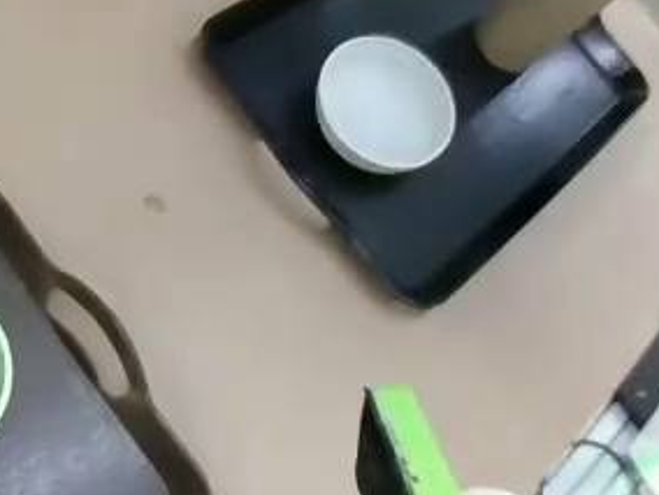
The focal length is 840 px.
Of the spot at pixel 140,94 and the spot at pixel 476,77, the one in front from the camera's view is the spot at pixel 140,94.
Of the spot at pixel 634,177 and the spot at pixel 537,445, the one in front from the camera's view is the spot at pixel 537,445.
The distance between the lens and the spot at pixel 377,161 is 615mm.
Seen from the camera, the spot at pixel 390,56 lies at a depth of 667mm.
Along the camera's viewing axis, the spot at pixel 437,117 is 665mm out.
